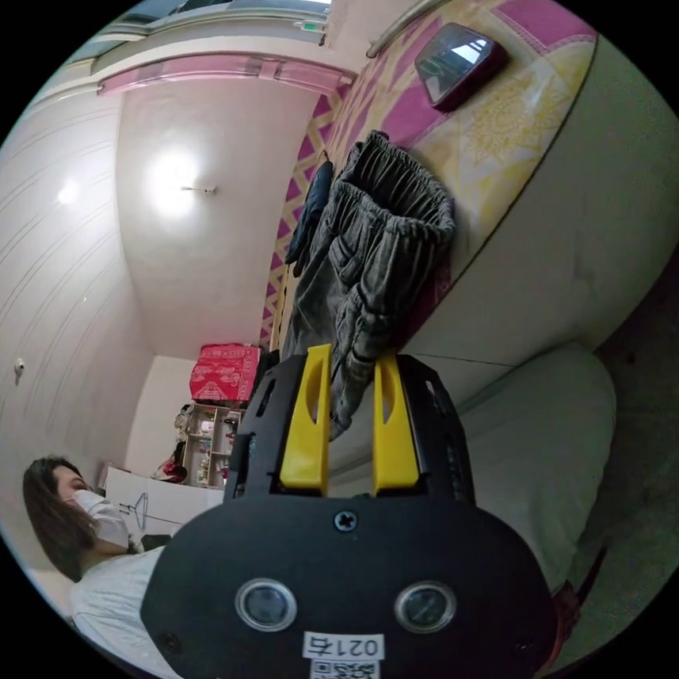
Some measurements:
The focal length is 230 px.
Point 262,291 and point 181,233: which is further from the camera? Point 262,291.
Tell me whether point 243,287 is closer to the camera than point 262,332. Yes.
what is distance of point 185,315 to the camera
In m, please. 3.22 m.
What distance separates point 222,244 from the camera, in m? 2.43 m.
